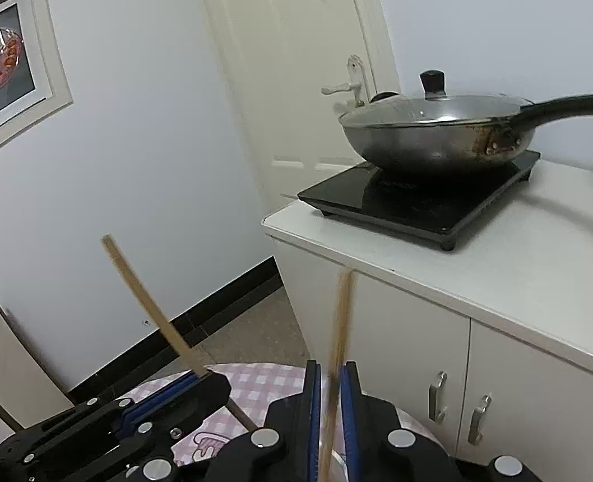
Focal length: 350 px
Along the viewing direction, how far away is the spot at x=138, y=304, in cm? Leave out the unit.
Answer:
152.9
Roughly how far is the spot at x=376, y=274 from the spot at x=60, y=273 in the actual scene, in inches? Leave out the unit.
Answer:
57.4
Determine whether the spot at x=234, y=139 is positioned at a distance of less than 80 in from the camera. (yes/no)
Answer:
Yes
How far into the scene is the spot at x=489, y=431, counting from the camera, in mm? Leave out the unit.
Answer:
336
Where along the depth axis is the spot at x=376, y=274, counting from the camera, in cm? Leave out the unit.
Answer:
40.2
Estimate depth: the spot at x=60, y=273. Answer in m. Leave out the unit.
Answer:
1.290
